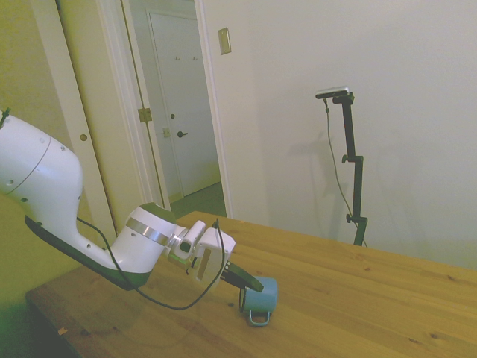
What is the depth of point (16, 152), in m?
0.40
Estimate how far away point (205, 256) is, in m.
0.66
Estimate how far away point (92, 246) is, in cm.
52.3
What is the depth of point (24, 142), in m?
0.41
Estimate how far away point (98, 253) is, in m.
0.53
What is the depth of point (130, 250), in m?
0.57
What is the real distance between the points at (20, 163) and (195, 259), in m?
0.39
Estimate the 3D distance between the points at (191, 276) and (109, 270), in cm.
23.2
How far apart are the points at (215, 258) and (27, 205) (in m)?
0.36
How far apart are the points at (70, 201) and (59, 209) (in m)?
0.02
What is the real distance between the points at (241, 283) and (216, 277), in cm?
6.1
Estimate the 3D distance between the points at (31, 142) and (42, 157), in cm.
2.6
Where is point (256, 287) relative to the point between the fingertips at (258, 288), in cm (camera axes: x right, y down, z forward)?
-0.8, -0.7, -1.4
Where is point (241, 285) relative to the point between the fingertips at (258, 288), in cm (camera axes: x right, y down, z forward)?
-3.9, -0.6, 0.2
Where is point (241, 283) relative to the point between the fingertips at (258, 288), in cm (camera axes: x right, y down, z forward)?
-3.9, -1.0, 0.1
